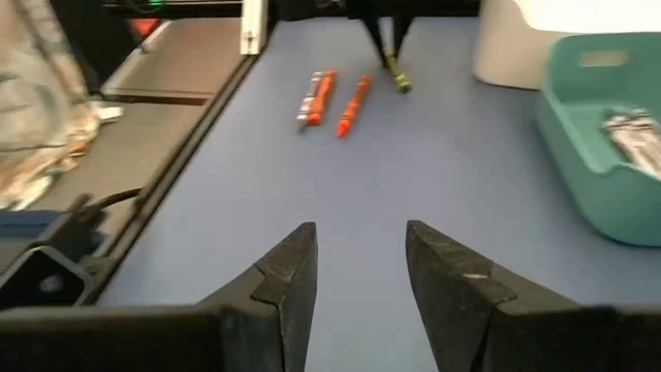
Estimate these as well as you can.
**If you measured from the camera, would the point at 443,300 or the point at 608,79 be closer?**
The point at 443,300.

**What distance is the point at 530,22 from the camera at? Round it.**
27 cm.

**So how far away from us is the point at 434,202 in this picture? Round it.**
23 cm.

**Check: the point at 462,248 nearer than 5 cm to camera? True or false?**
False.

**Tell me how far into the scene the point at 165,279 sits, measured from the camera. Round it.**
21 cm.

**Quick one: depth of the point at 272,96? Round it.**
33 cm.

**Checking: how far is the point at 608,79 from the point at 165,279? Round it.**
35 cm.

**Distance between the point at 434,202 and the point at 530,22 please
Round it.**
18 cm.

